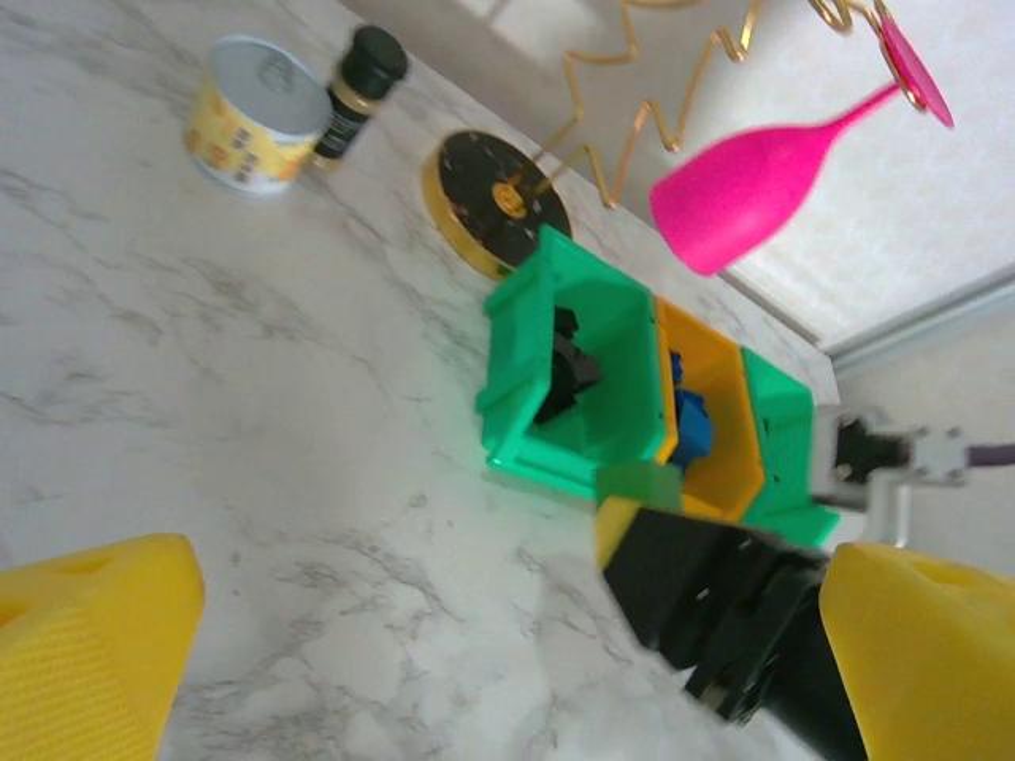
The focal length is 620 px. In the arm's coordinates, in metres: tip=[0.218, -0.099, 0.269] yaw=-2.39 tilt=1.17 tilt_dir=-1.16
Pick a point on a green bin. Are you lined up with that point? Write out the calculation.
Green bin: pixel (614, 424)
Where the gripper would land if lowered vertically: (148, 677)
Error right in the picture ~ 0.276 m
Error up in the picture ~ 0.197 m
Picture right, in the arm's axes = (cos(yaw), sin(yaw)) = (cos(-2.39), sin(-2.39)) = (-0.731, -0.683)
Picture up, in the arm's axes = (-sin(yaw), cos(yaw)) = (0.683, -0.731)
Move = error right * picture right + error up * picture up = 0.276 * (-0.731, -0.683) + 0.197 * (0.683, -0.731) = (-0.067, -0.333) m
Goal = tip + move = (0.218, -0.099) + (-0.067, -0.333) = (0.151, -0.432) m
Length of the move = sqrt((-0.067)**2 + (-0.333)**2) = 0.340 m
Lined up (within 0.02 m)? 0.340 >= 0.02, so no
